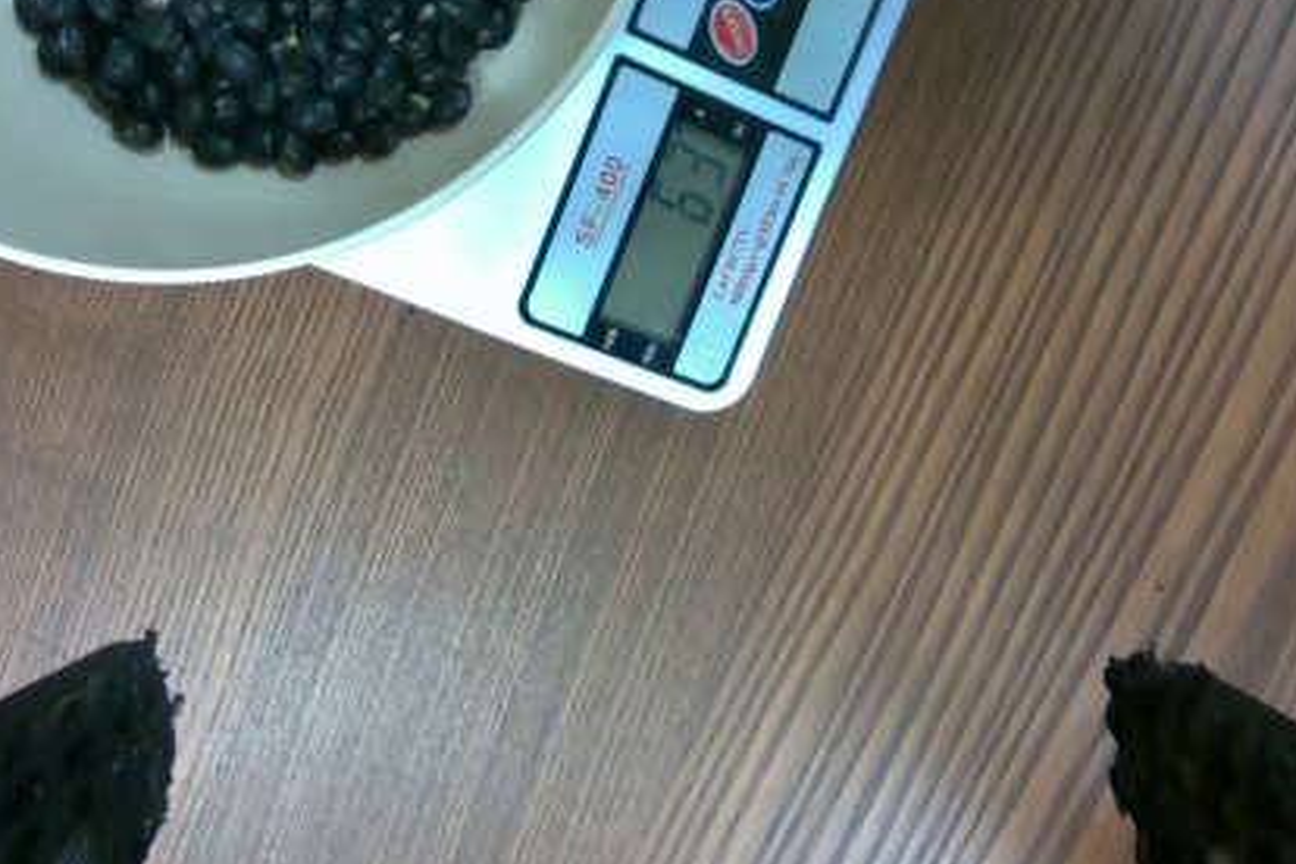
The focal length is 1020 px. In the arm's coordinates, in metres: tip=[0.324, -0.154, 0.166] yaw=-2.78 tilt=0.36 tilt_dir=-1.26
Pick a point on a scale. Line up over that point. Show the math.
Scale: pixel (618, 252)
Going straight down, the gripper lands at: (651, 409)
Gap right in the image ~ -0.009 m
Gap up in the image ~ 0.042 m
Image right, in the arm's axes = (cos(yaw), sin(yaw)) = (cos(-2.78), sin(-2.78)) = (-0.935, -0.354)
Image up, in the arm's axes = (-sin(yaw), cos(yaw)) = (0.354, -0.935)
Move = gap right * image right + gap up * image up = -0.009 * (-0.935, -0.354) + 0.042 * (0.354, -0.935) = (0.023, -0.036) m
Target = tip + move = (0.324, -0.154) + (0.023, -0.036) = (0.347, -0.190) m
Length of the move = sqrt(0.023**2 + (-0.036)**2) = 0.043 m
Lined up before the move (within 0.02 m)? 0.043 >= 0.02, so no
